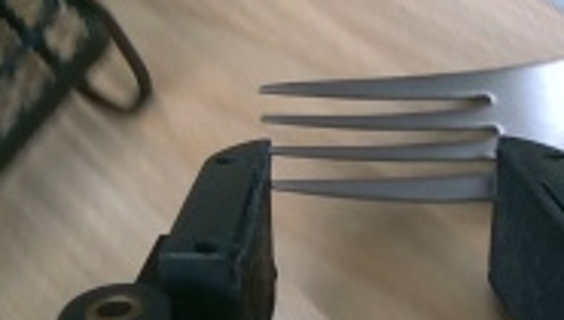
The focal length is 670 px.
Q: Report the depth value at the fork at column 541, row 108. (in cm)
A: It's 11.0 cm away.
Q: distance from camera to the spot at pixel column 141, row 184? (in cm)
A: Estimated at 13.7 cm.
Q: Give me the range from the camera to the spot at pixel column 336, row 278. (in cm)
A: Depth: 11.7 cm.
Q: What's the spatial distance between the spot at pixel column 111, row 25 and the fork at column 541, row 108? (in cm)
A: Around 7.8 cm.
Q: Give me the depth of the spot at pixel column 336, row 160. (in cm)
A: Depth: 12.3 cm.
